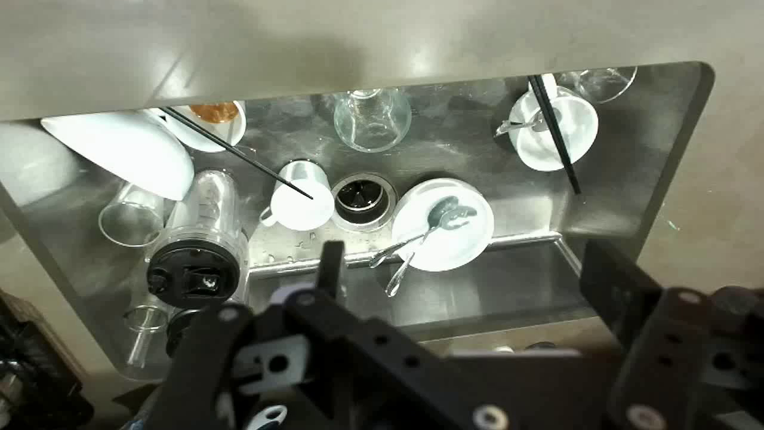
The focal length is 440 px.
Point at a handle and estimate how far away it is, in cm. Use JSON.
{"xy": [269, 220], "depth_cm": 63.4}
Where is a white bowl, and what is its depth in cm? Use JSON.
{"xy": [123, 139], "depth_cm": 45.6}
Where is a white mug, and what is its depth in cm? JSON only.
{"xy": [298, 212], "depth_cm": 62.3}
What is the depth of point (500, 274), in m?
0.761
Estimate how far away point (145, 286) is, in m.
0.618
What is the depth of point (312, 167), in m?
0.641
